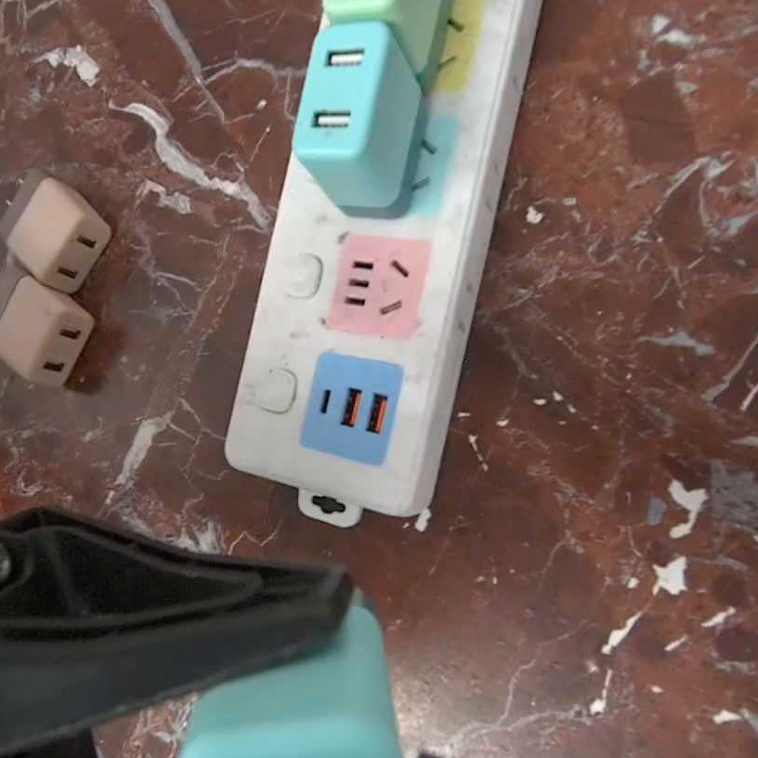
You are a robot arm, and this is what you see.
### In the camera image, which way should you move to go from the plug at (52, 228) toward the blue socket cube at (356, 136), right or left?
Right

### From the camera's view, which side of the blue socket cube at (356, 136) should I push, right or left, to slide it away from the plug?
Left

